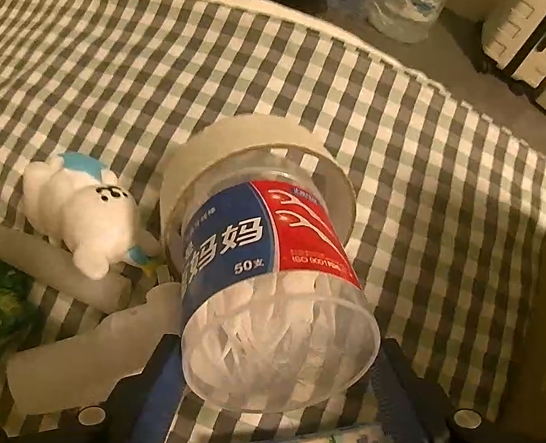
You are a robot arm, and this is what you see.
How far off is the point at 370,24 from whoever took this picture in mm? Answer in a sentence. That's 1222mm.
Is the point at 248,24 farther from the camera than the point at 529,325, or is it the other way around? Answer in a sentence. The farther one is the point at 248,24.
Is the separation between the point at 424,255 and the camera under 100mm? nope
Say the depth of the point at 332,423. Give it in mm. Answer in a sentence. The point at 332,423 sits about 162mm away.
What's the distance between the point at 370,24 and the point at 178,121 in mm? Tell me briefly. Around 1274mm, point to point.
